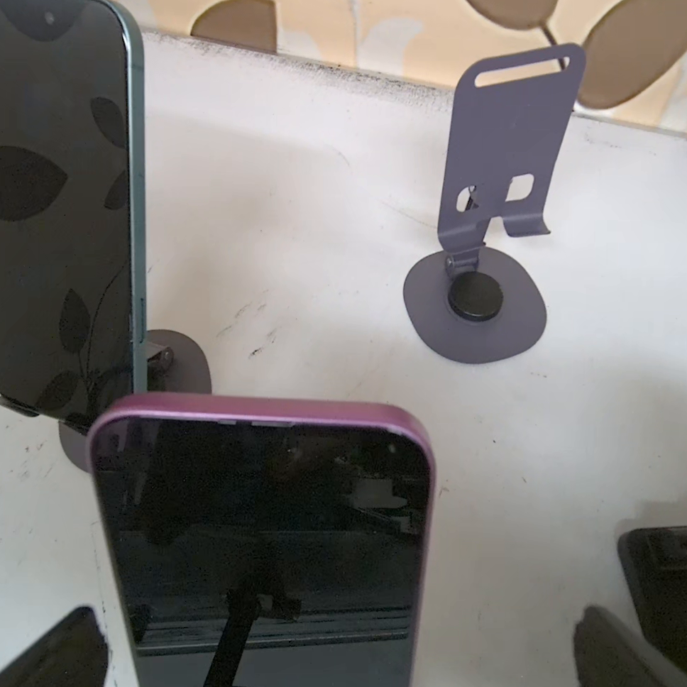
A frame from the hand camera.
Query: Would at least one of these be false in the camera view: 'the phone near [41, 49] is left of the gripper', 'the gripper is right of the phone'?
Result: No
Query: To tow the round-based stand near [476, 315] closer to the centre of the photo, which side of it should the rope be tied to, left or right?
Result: Left
